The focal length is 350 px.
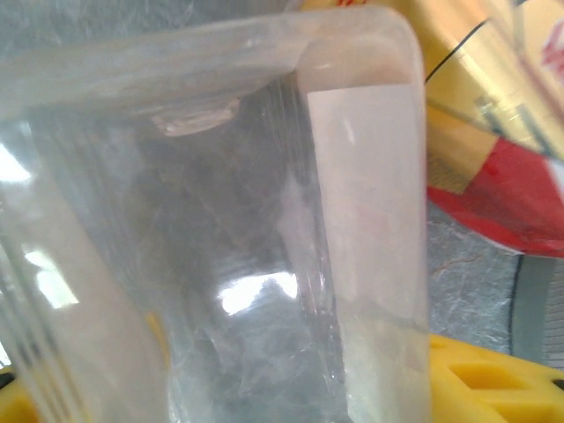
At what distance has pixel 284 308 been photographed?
0.446 ft

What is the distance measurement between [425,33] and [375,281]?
3.72 inches

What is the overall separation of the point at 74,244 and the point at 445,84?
0.386ft

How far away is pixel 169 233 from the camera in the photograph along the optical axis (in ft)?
0.403

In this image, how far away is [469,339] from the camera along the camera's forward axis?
17.1cm

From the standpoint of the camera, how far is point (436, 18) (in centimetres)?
7.7

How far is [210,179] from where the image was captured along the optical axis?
0.126 metres

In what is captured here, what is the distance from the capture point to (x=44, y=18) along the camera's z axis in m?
0.106

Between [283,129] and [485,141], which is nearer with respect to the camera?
[485,141]

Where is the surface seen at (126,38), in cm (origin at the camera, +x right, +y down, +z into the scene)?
(-5.0, -5.7, 11.3)

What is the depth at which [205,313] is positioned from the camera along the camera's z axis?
5.05 inches

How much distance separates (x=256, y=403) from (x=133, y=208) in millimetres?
89

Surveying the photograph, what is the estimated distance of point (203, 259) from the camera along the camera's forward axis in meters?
0.126

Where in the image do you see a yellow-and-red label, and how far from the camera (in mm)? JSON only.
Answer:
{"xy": [493, 132], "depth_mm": 90}

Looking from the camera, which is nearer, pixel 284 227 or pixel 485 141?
pixel 485 141

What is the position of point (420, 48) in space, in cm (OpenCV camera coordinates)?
(3.4, -3.8, 8.1)

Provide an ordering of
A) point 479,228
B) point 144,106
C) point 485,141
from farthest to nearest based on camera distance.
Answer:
point 479,228, point 144,106, point 485,141

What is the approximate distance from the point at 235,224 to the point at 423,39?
0.083 meters
